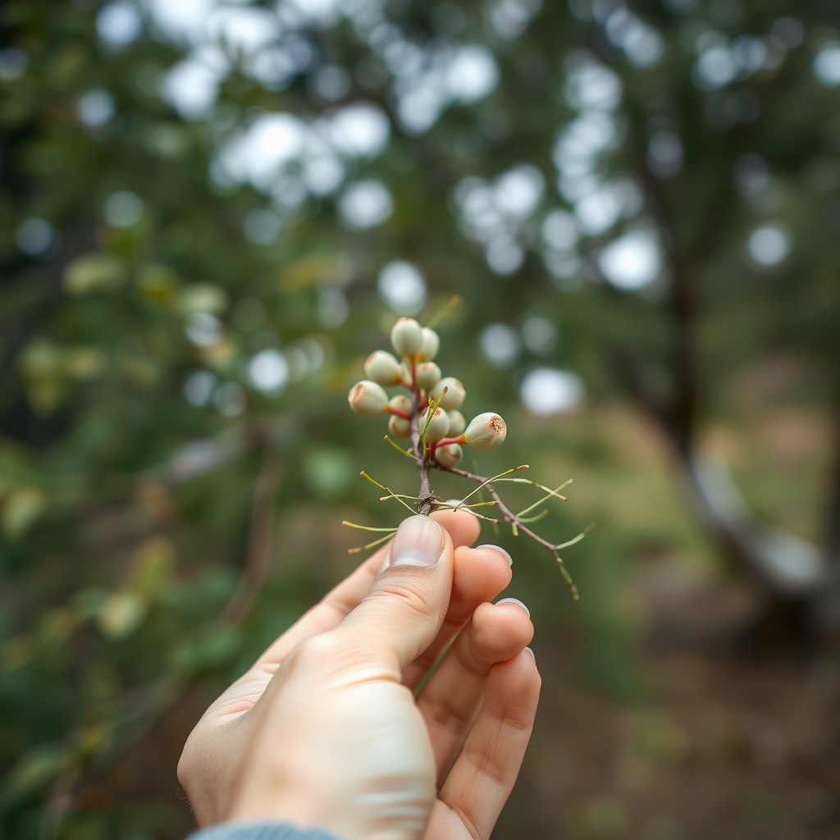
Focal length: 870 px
length the thin twig at (x=514, y=519) please
Tell me briefly.
Approximately 62 mm.

The eucalyptus sprig at (x=442, y=433) and the thin twig at (x=514, y=519): distance? Tell me briefly.
approx 35 mm

Judging by the image, how wide do you think the eucalyptus sprig is? Tell me briefly.
Around 61 mm, I'd say.

How big is the eucalyptus sprig along its longest side? Tell me briefly.
That's around 105 mm.

Distance of the eucalyptus sprig from the lens? Tell me briefly.
Somewhere near 273 mm.

